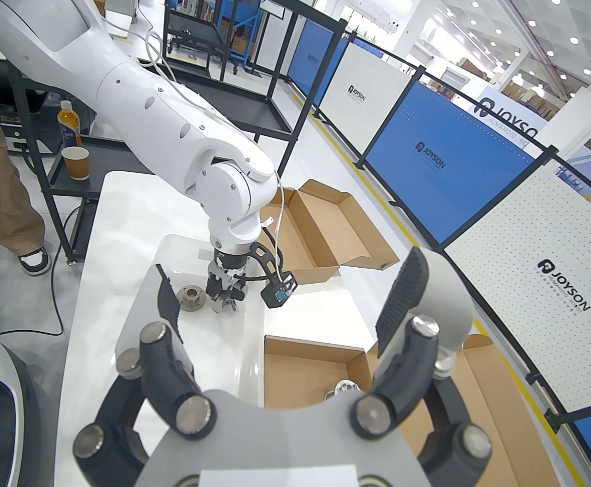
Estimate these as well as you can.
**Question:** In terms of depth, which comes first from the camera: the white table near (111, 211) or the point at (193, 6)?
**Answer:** Looking at the white table near (111, 211) and the point at (193, 6), the camera sits closer to the white table near (111, 211).

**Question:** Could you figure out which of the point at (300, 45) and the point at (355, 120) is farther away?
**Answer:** For the point at (300, 45) versus the point at (355, 120), the deeper object is the point at (300, 45).

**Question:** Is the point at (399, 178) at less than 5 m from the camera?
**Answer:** Yes

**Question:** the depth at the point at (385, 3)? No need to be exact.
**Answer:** The point at (385, 3) is at a depth of 3.4 m.

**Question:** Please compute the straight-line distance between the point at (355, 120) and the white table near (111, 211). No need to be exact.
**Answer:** The segment joining the point at (355, 120) and the white table near (111, 211) has a length of 2.4 m.

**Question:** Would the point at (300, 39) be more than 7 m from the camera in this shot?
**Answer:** No

